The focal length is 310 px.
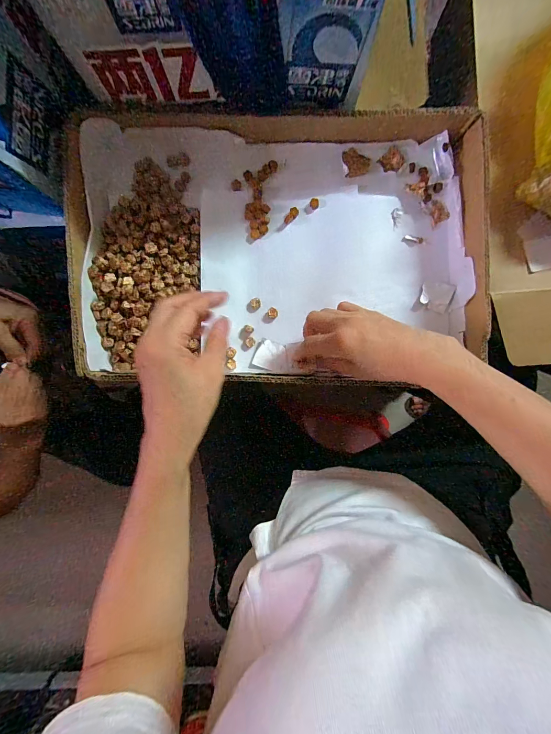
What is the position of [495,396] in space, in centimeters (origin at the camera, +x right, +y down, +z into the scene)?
(18.4, 2.4, 25.7)

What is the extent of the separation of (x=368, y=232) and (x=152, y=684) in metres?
0.470

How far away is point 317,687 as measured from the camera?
0.143m

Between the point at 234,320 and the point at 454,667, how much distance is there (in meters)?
0.330

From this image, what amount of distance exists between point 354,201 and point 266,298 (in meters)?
0.157

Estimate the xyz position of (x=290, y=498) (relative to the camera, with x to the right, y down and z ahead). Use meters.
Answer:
(0.017, 0.151, 0.353)

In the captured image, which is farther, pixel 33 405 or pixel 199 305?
pixel 33 405

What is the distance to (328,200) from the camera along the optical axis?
374mm

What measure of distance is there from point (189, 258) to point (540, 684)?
40.8 cm

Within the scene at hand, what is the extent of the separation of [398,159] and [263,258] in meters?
0.200

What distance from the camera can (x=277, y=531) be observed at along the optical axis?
33.0cm

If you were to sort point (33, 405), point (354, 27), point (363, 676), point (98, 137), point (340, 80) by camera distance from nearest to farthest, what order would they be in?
point (363, 676) < point (354, 27) < point (340, 80) < point (98, 137) < point (33, 405)

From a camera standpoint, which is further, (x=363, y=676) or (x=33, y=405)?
(x=33, y=405)

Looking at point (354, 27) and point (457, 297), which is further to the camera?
point (457, 297)

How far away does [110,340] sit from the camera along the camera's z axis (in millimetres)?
354

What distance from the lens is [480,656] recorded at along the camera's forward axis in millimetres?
149

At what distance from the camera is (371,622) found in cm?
16.8

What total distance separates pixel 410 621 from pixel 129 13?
458 millimetres

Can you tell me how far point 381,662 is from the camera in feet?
0.491

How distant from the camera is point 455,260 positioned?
359mm

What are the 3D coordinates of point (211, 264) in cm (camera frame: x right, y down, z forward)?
(-7.6, -12.1, 36.3)

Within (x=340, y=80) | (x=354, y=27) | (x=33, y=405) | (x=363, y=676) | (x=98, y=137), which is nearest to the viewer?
(x=363, y=676)

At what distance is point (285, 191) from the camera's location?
0.374 metres
